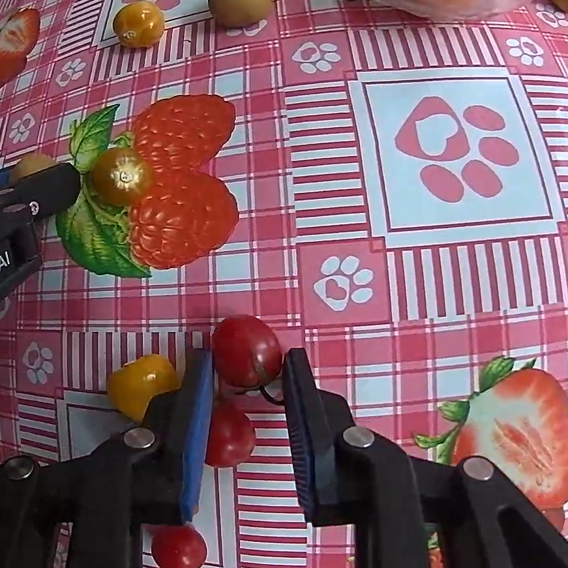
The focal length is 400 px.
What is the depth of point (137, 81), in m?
0.170
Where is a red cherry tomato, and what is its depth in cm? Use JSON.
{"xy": [246, 350], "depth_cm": 11.6}
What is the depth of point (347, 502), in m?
0.063
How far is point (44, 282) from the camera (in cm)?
16.0
